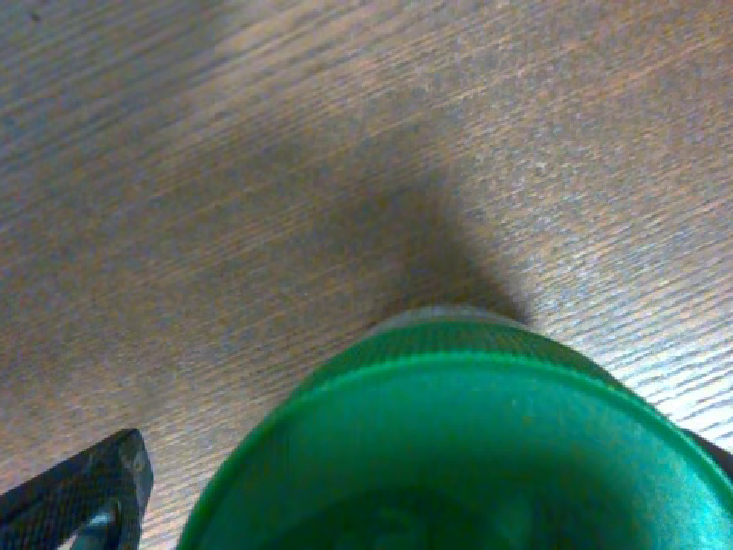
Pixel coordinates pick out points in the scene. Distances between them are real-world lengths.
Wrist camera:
spatial distance pixel [167, 184] to pixel [301, 196]:
0.04 metres.
camera-to-pixel [716, 423] distance:
0.12 metres.
pixel [306, 277] distance to camera:
0.14 metres.
